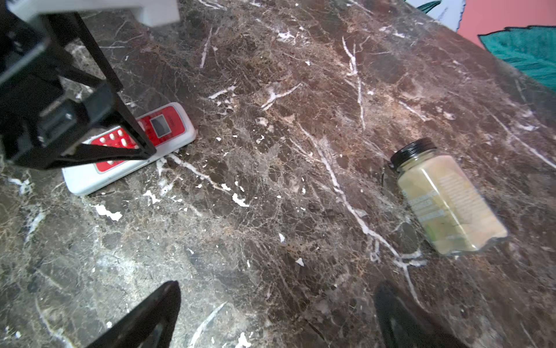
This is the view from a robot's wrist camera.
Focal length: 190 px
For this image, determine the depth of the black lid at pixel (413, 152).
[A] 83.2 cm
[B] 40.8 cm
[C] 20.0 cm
[C]
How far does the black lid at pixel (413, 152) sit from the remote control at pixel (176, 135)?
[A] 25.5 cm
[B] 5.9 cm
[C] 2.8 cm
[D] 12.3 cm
[A]
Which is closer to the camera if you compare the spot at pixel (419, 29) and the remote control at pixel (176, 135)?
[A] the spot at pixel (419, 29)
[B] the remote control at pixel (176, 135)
[B]
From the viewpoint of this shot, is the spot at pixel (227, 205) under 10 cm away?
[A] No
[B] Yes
[A]
